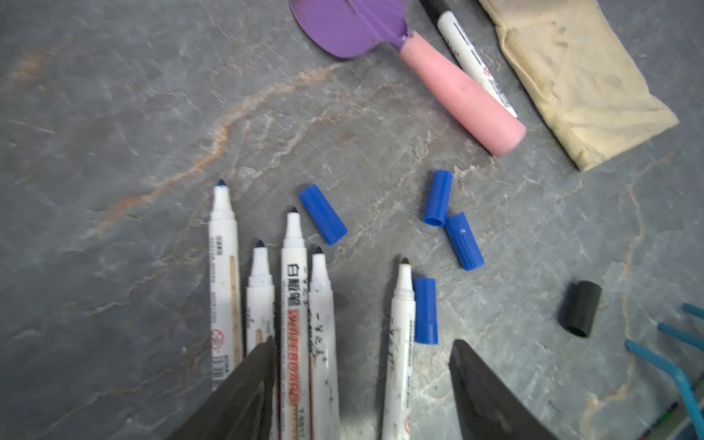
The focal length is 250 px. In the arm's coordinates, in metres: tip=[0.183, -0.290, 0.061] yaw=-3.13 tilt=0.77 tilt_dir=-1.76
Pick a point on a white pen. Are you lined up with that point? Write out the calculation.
White pen: pixel (323, 353)
Where the gripper would land, going straight down: (339, 341)
Gap right in the image ≈ -0.008 m
Gap up in the image ≈ -0.005 m
Image right, in the arm's axes = (cos(yaw), sin(yaw)) = (cos(-3.13), sin(-3.13)) = (-1.000, -0.012)
Image up, in the arm's axes = (-sin(yaw), cos(yaw)) = (0.012, -1.000)
Move = gap right × image right + gap up × image up = -0.008 × (-1.000, -0.012) + (-0.005) × (0.012, -1.000) = (0.008, 0.005) m
New position = tip + move = (0.183, -0.290) + (0.008, 0.005) = (0.191, -0.285) m
Length of the move = √(0.008² + 0.005²) = 0.009 m
Lined up (within 0.02 m)? 0.009 < 0.02, so yes
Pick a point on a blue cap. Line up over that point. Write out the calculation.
Blue cap: pixel (333, 230)
Where the gripper would land, going straight down: (339, 341)
Gap right in the image ≈ -0.004 m
Gap up in the image ≈ 0.056 m
Image right, in the arm's axes = (cos(yaw), sin(yaw)) = (cos(-3.13), sin(-3.13)) = (-1.000, -0.012)
Image up, in the arm's axes = (-sin(yaw), cos(yaw)) = (0.012, -1.000)
Move = gap right × image right + gap up × image up = -0.004 × (-1.000, -0.012) + 0.056 × (0.012, -1.000) = (0.005, -0.056) m
New position = tip + move = (0.183, -0.290) + (0.005, -0.056) = (0.188, -0.346) m
Length of the move = √(0.005² + (-0.056)²) = 0.056 m
Lined up already (within 0.02 m)? 0.056 ≥ 0.02, so no
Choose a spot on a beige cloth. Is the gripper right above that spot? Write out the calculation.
Beige cloth: pixel (583, 80)
Where the gripper would land, going straight down: (339, 341)
Gap right in the image ≈ 0.215 m
Gap up in the image ≈ 0.194 m
Image right, in the arm's axes = (cos(yaw), sin(yaw)) = (cos(-3.13), sin(-3.13)) = (-1.000, -0.012)
Image up, in the arm's axes = (-sin(yaw), cos(yaw)) = (0.012, -1.000)
Move = gap right × image right + gap up × image up = 0.215 × (-1.000, -0.012) + 0.194 × (0.012, -1.000) = (-0.213, -0.197) m
New position = tip + move = (0.183, -0.290) + (-0.213, -0.197) = (-0.030, -0.487) m
Length of the move = √((-0.213)² + (-0.197)²) = 0.290 m
Lined up (within 0.02 m)? 0.290 ≥ 0.02, so no
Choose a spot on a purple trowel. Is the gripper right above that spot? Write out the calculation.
Purple trowel: pixel (348, 26)
Where the gripper would land, going straight down: (339, 341)
Gap right in the image ≈ 0.001 m
Gap up in the image ≈ 0.186 m
Image right, in the arm's axes = (cos(yaw), sin(yaw)) = (cos(-3.13), sin(-3.13)) = (-1.000, -0.012)
Image up, in the arm's axes = (-sin(yaw), cos(yaw)) = (0.012, -1.000)
Move = gap right × image right + gap up × image up = 0.001 × (-1.000, -0.012) + 0.186 × (0.012, -1.000) = (0.001, -0.186) m
New position = tip + move = (0.183, -0.290) + (0.001, -0.186) = (0.184, -0.476) m
Length of the move = √(0.001² + (-0.186)²) = 0.186 m
Lined up (within 0.02 m)? 0.186 ≥ 0.02, so no
